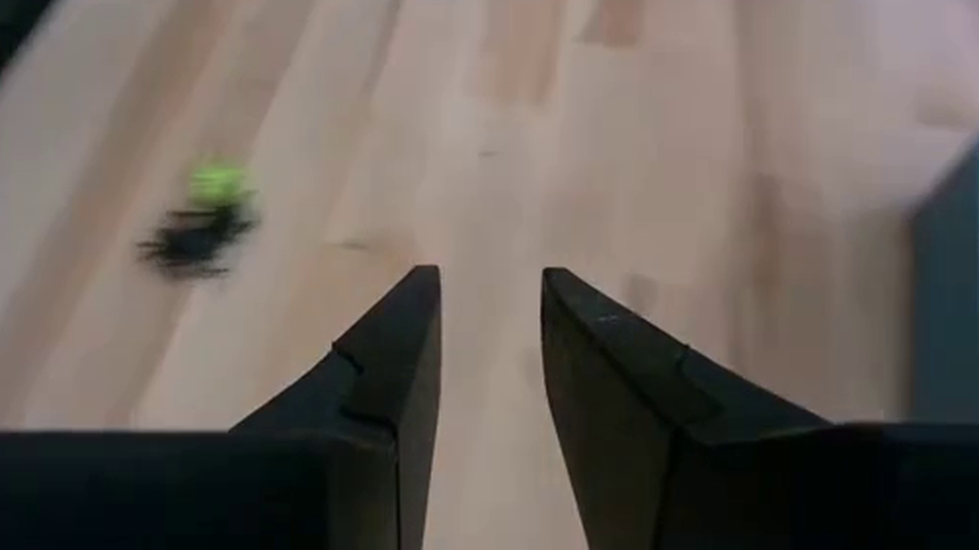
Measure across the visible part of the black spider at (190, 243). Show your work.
True span ~ 4.0 cm
Endpoints: (143, 249), (236, 239)
Span in pixels = sqrt((236 - 143)**2 + (249 - 239)**2) = 94 px
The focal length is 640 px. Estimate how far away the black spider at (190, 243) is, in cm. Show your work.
Distance from the camera = focal length * true span / span in pixels = 640 * 4.0 / 94 = 27.2 cm
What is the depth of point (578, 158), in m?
0.298
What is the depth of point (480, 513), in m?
0.223
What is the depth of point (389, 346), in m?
0.076
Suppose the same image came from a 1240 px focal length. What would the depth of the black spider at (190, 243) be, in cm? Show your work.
Distance from the camera = focal length * true span / span in pixels = 1240 * 4.0 / 94 = 52.8 cm
